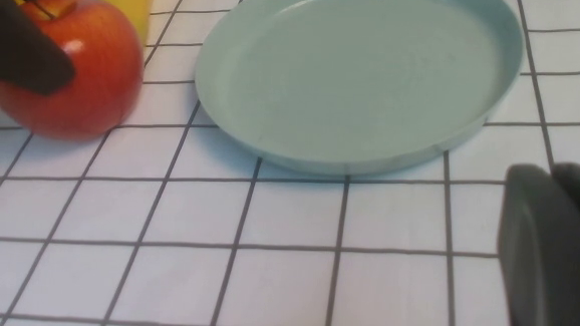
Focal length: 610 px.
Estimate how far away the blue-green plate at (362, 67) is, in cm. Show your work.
Real size: about 18.6 cm
Edge pixels: (195, 82), (521, 53)
Apparent size = sqrt((521 - 195)^2 + (82 - 53)^2) = 327 px
Depth = focal length * real size / apparent size = 610 * 18.6 / 327 = 34.7 cm
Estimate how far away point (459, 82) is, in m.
0.345
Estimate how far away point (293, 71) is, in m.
0.374
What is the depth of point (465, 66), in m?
0.355
